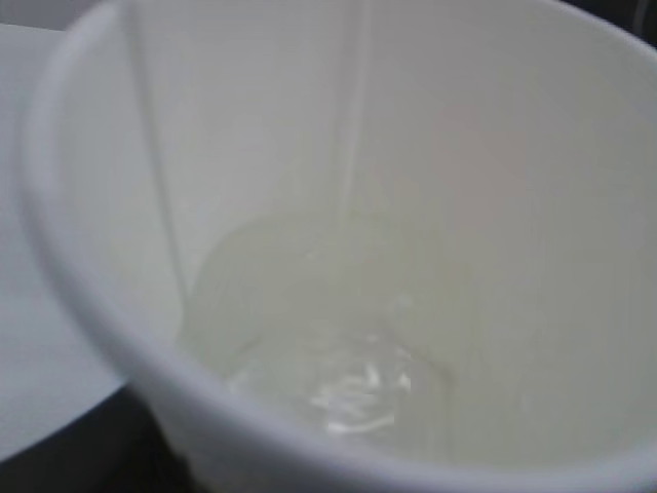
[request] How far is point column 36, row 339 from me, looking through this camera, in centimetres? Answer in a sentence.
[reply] In this image, the depth of point column 36, row 339 is roughly 19.3 cm.
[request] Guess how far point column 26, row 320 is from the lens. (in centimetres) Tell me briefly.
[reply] Point column 26, row 320 sits 19.9 cm from the camera.
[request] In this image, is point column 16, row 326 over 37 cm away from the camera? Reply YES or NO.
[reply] NO
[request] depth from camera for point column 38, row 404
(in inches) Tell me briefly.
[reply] Point column 38, row 404 sits 6.9 in from the camera.
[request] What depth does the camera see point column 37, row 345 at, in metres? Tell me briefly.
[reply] Point column 37, row 345 sits 0.192 m from the camera.
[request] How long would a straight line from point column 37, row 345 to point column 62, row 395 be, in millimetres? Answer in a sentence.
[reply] The segment joining point column 37, row 345 and point column 62, row 395 has a length of 26 mm.
